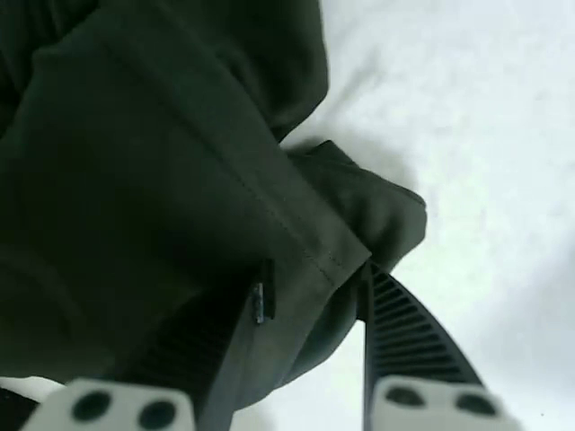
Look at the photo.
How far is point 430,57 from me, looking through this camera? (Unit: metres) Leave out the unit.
0.138

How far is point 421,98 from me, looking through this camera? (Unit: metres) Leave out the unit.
0.144

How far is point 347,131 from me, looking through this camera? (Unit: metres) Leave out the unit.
0.150

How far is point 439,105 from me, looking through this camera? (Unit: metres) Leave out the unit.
0.145

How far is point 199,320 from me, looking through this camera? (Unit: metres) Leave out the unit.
0.104

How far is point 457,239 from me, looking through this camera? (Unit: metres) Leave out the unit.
0.170

